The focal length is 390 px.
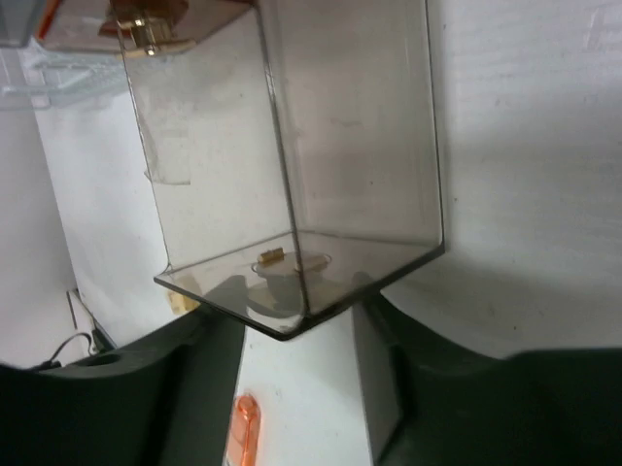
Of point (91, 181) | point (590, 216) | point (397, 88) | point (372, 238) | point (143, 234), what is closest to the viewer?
point (590, 216)

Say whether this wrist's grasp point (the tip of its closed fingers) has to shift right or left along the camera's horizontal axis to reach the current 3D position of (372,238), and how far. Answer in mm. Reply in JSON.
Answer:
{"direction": "right", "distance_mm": 28}

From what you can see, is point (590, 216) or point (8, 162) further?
point (8, 162)

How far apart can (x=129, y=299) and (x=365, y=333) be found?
0.432 m

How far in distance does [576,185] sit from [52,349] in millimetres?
1035

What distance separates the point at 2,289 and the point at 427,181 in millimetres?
945

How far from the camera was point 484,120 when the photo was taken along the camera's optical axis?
0.108 meters

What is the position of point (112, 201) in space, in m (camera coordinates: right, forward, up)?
(-0.221, 0.420, 0.038)

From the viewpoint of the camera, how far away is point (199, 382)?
0.088 meters

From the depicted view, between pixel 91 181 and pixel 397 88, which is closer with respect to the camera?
pixel 397 88

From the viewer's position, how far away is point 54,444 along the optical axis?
0.148ft

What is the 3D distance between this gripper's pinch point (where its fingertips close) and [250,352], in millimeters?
125

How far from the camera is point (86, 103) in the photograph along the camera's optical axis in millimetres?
406

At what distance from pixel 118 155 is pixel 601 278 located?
385 millimetres

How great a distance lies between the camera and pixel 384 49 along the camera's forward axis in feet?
0.415

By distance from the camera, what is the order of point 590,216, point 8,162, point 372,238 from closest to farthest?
point 590,216, point 372,238, point 8,162

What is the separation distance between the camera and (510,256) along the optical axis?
11.1 cm

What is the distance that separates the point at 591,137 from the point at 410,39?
0.059m

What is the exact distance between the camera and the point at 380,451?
0.091 meters

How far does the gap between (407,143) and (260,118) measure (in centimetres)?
8.4

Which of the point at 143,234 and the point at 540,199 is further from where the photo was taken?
the point at 143,234

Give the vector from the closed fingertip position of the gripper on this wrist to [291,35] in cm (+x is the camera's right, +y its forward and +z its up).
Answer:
(-0.4, 0.7, 10.1)

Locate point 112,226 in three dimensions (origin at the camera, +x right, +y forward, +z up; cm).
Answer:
(-23.4, 44.5, 1.1)

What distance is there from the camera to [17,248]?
2.571 ft

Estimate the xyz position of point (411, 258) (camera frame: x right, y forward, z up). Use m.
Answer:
(0.032, 0.123, -0.007)

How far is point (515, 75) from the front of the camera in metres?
0.099

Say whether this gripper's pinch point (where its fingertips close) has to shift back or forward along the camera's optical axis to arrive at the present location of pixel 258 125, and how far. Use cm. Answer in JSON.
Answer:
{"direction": "forward", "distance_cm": 3.7}
